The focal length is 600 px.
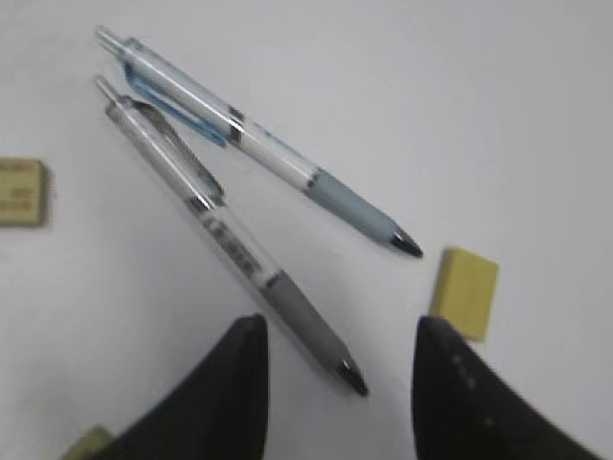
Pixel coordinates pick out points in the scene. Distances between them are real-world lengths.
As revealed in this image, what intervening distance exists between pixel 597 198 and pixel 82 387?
229 millimetres

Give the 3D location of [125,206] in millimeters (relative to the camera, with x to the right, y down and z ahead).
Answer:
(-64, -9, 215)

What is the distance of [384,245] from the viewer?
0.241 metres

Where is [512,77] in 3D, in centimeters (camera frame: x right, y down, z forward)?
(9.5, -7.0, 27.2)

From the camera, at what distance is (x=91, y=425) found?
0.202 metres

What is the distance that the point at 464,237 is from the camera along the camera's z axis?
0.829ft

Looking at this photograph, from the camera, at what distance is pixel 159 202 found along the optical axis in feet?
0.719

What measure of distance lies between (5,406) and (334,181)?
134 mm

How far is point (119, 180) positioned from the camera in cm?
21.6

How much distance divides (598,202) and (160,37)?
205mm

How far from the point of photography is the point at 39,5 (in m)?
0.217

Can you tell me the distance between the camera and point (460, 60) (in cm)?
26.5

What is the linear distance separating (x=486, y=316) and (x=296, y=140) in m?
0.104

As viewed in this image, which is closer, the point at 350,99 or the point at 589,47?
the point at 350,99

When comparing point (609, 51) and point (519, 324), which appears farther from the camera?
point (609, 51)

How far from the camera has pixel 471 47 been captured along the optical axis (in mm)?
268

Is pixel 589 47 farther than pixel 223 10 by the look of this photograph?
Yes

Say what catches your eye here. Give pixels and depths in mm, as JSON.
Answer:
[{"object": "grey-grip pen", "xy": [230, 239], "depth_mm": 222}, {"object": "blue-grip pen", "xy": [258, 143], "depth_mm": 229}]
